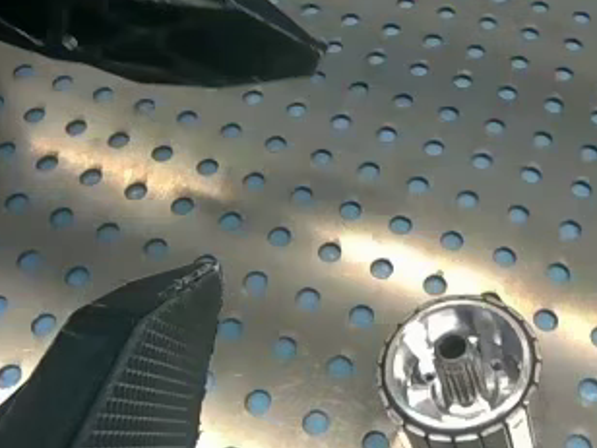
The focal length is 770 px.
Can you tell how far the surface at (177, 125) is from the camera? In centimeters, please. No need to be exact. 26 centimeters
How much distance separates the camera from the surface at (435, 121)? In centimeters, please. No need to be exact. 25 centimeters
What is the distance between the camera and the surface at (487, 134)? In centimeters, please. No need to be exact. 25 centimeters
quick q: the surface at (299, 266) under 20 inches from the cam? yes
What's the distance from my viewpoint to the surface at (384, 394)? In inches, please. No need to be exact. 7 inches
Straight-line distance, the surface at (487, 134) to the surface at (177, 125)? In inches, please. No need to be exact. 4 inches
